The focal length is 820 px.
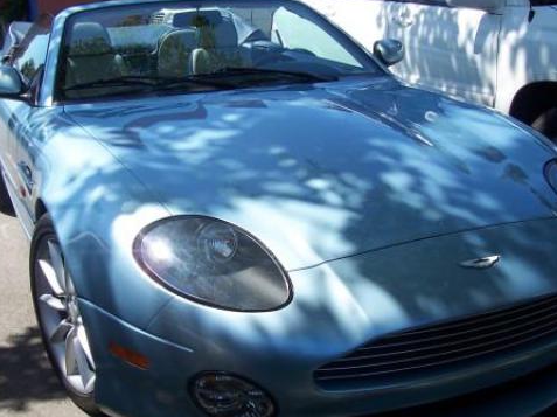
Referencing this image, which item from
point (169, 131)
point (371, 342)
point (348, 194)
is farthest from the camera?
point (169, 131)

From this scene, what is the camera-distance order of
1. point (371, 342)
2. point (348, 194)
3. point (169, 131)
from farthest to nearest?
point (169, 131) > point (348, 194) > point (371, 342)

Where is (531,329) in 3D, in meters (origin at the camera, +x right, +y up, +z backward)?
(0.81, -0.39, -2.59)

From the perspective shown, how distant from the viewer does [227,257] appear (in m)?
2.54

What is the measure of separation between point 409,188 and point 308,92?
1.14 metres

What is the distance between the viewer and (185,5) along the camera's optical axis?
4338 millimetres

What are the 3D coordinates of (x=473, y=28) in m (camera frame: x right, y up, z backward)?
(1.25, 1.15, -5.20)

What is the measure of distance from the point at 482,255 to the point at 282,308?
2.25 feet

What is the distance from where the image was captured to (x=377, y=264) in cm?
250

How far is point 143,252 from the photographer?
8.36ft

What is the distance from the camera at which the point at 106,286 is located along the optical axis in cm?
258

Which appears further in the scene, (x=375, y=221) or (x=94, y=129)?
(x=94, y=129)

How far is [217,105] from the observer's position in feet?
11.8

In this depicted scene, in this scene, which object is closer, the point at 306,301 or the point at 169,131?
the point at 306,301

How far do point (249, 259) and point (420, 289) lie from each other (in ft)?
1.74

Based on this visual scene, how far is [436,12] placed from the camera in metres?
5.54

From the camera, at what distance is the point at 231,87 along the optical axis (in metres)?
3.90

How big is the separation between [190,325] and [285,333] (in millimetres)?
282

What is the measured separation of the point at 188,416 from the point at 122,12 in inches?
97.5

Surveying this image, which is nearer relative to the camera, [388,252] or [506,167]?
[388,252]

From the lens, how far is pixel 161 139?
3200mm

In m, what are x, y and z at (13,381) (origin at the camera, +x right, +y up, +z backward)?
(-1.10, -0.72, -3.41)

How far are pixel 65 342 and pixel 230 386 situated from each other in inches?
39.4
